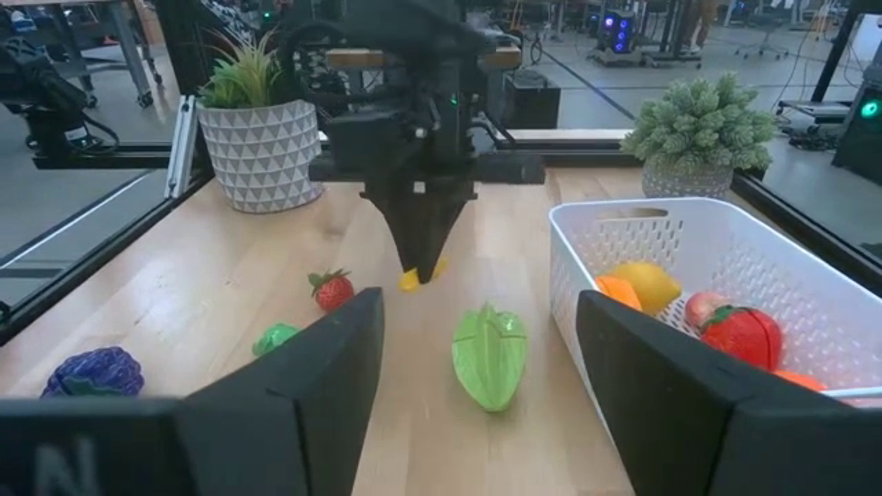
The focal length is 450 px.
(1) Would a rightward swipe starting at the strawberry located at 332,287, as seen by the camera, head toward the leaf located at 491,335?
Solution: yes
(2) If the photo were rotated 180 degrees, which side of the leaf would the strawberry located at 332,287 be on, right or left?
Solution: right
